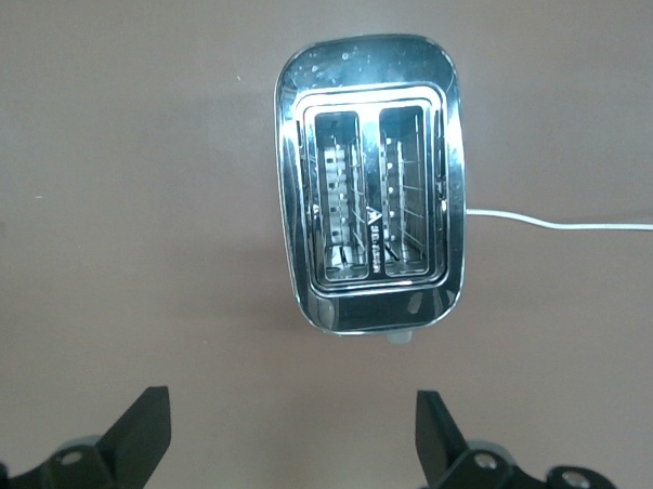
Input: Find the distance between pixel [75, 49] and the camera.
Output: 494 millimetres
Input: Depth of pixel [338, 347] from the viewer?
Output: 564 millimetres
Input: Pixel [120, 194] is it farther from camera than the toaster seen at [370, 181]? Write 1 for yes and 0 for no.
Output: 1
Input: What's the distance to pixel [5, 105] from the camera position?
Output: 503 millimetres
